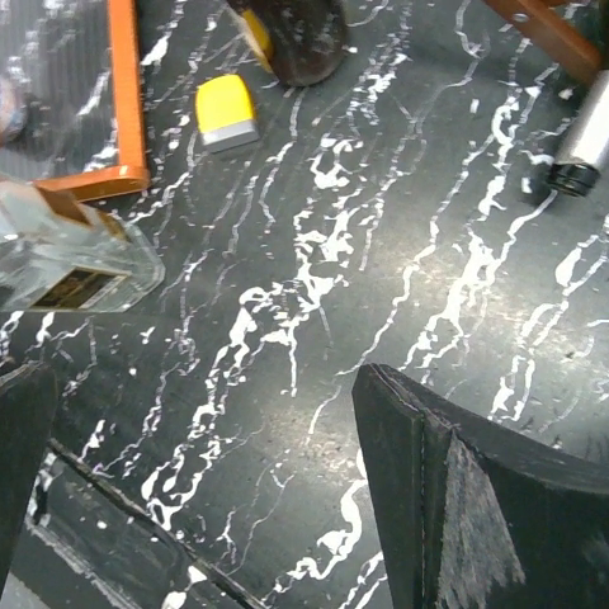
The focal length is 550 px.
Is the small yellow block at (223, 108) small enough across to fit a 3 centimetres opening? nope
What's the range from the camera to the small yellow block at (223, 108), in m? 0.433 metres
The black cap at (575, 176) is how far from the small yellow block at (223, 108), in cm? 25.1 centimetres
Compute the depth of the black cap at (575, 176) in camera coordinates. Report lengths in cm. 33.0 centimetres
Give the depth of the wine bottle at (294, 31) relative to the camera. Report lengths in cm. 36.1 centimetres
